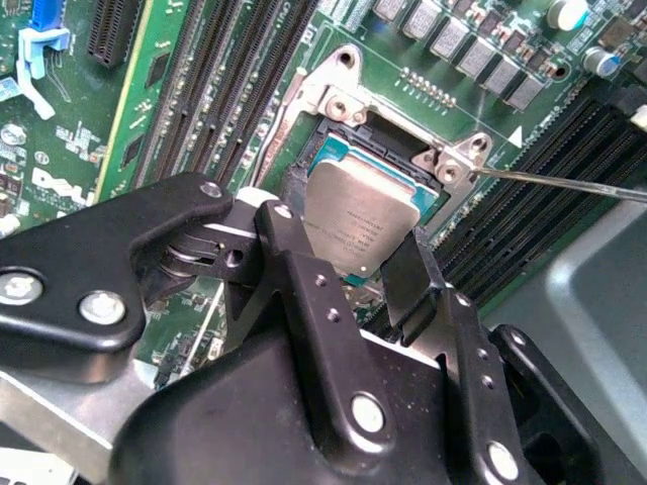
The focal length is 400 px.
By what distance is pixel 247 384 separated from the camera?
0.062 m

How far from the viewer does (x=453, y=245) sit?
0.548ft

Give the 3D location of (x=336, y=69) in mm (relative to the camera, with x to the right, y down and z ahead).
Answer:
(4, -55, 129)

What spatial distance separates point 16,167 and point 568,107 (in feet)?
0.669

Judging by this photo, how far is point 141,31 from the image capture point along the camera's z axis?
0.095m

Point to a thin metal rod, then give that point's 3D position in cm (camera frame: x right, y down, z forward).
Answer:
(566, 184), at (6.6, -1.5, 10.8)

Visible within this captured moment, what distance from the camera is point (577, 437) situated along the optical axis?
89 millimetres

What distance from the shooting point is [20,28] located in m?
0.112

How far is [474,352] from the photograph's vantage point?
0.093 metres

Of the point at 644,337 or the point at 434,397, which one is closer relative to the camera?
the point at 434,397

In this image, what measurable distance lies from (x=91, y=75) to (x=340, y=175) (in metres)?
0.090

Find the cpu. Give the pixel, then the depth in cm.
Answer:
(359,212), 14.6 cm

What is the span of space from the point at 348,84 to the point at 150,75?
6.0 cm

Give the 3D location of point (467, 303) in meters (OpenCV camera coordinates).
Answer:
(0.042, 0.019, 0.117)

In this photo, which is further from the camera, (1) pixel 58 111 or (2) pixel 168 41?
(1) pixel 58 111

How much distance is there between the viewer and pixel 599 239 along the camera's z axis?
162 millimetres

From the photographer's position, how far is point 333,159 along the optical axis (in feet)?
0.460

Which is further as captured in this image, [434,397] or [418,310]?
[418,310]
